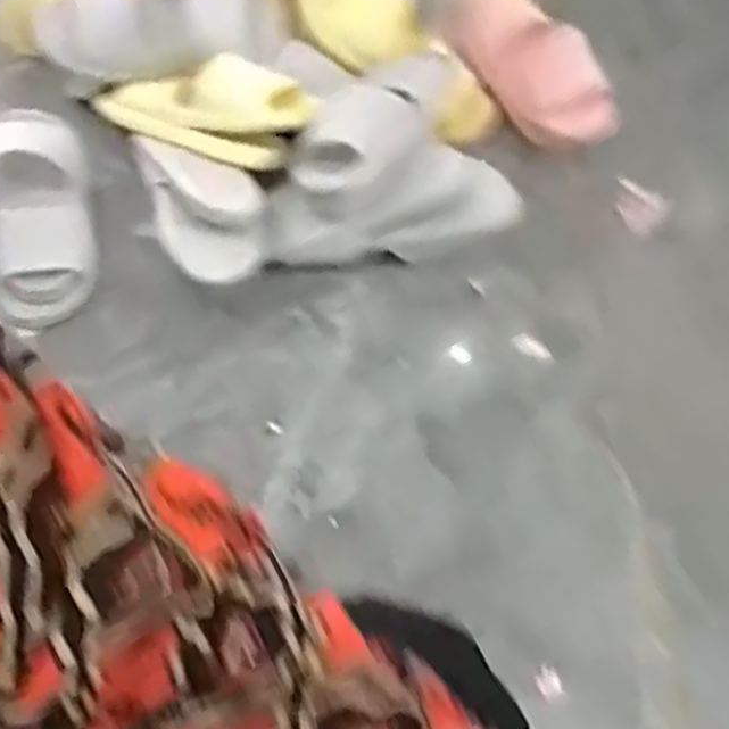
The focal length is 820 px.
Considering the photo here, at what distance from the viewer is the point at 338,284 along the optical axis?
0.917m

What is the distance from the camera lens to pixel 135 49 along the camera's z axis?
99.1 centimetres

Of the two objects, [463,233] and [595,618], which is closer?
[595,618]

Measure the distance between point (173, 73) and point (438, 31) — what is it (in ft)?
1.140

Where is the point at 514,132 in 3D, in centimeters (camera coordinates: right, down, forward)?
(20.0, -31.1, 111.6)

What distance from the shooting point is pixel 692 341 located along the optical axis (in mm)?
868

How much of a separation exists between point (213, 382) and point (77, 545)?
2.110ft

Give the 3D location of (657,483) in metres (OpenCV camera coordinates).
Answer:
(0.289, 0.118, 0.840)

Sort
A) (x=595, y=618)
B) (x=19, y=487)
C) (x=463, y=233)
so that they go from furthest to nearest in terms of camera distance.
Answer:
(x=463, y=233), (x=595, y=618), (x=19, y=487)

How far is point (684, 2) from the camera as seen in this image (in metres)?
1.257

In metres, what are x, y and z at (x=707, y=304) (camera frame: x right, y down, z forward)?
(0.349, -0.062, 0.867)

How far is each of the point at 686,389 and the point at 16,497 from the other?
78.6 centimetres

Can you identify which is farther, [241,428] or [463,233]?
[463,233]

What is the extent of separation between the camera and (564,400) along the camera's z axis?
890mm

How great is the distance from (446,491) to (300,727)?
1.927ft

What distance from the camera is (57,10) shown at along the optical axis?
987 mm

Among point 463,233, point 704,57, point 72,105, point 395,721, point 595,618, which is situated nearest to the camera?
point 395,721

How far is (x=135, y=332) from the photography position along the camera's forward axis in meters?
0.864

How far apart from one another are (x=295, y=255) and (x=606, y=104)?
0.455 metres

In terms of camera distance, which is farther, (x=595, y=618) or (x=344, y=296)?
(x=344, y=296)

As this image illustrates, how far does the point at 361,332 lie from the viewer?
90.2cm

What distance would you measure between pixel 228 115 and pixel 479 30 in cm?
36.0

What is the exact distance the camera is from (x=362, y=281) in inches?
36.28
